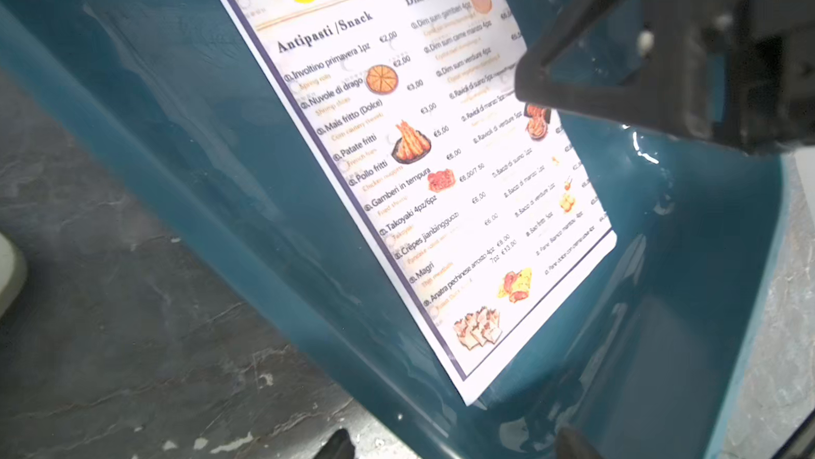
**Could you tell me how far to the left or right the teal bin at (91, 4) is from the fingers in cm?**
12.7 cm to the left

**Depth to the teal bin at (91, 4), please. (Unit: cm)**
12.2 cm

